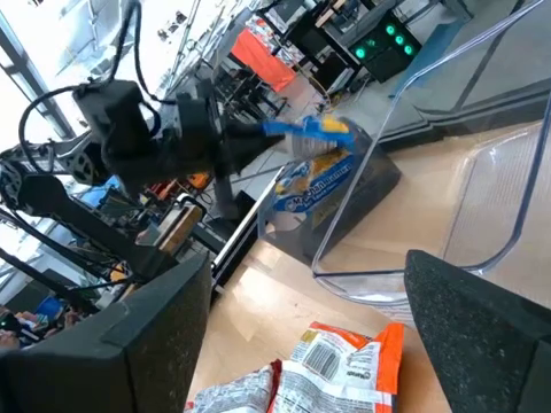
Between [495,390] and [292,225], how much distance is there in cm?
44.6

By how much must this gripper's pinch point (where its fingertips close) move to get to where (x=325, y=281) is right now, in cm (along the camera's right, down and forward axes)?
(2.3, 3.2, 14.1)

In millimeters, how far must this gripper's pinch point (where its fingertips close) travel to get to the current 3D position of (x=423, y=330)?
34

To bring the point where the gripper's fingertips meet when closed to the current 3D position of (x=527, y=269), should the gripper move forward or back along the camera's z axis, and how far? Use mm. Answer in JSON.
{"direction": "forward", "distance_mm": 144}

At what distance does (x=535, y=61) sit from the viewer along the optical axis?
1.008ft

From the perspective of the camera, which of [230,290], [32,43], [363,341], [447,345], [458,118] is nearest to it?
[447,345]

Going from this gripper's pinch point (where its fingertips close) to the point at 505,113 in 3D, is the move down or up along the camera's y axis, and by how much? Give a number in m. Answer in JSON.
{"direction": "up", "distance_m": 0.111}

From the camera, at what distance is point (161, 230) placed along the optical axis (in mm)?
2521

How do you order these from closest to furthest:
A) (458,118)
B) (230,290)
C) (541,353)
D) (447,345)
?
(541,353)
(447,345)
(458,118)
(230,290)

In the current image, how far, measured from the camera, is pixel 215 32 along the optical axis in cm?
408.3

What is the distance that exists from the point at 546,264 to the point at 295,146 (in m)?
0.309

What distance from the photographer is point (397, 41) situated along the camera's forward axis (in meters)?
3.470

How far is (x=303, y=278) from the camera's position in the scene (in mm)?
506

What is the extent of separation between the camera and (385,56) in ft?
11.760

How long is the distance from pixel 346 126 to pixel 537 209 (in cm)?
27.0

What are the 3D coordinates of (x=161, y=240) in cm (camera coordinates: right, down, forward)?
(-73.1, 21.6, 236.3)

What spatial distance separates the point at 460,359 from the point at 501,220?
265 mm

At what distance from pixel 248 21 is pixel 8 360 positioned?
14.934 feet

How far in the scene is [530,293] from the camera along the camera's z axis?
24.0 centimetres

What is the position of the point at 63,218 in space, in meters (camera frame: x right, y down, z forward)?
(-0.368, 0.021, 0.638)

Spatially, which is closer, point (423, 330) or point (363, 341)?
point (423, 330)

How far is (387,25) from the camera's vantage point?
3465 mm

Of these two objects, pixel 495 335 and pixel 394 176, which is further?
pixel 394 176

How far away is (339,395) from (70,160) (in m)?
0.406

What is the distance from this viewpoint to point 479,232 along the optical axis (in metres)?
0.311

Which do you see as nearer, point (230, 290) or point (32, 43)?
point (230, 290)

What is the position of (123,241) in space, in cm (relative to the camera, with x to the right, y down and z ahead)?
(-28.3, 6.5, 68.6)
